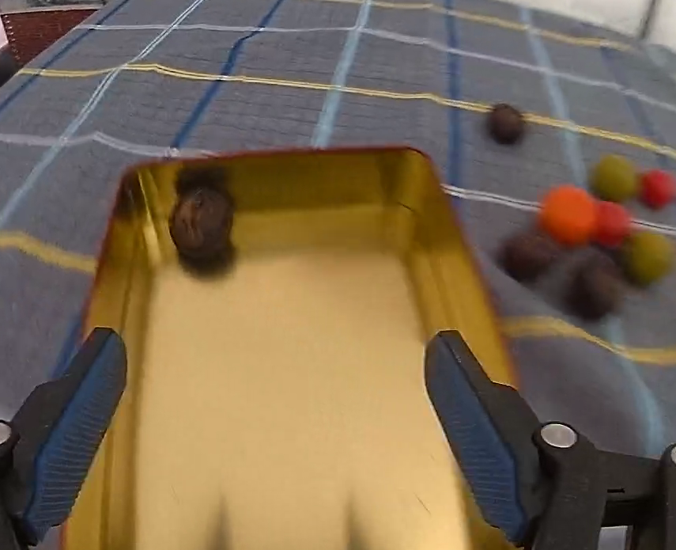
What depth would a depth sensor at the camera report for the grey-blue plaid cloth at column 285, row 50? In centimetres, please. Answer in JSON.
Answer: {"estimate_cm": 42.1}
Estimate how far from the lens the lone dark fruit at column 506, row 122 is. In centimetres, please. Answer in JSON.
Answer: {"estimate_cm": 35.4}
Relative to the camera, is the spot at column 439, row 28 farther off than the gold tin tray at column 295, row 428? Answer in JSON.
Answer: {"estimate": true}
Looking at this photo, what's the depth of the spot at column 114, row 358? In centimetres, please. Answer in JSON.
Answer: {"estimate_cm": 10.1}
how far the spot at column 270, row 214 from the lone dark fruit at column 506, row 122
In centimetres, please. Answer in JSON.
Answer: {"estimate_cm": 20.0}
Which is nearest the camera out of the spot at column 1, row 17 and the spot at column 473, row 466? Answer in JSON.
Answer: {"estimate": "spot at column 473, row 466"}
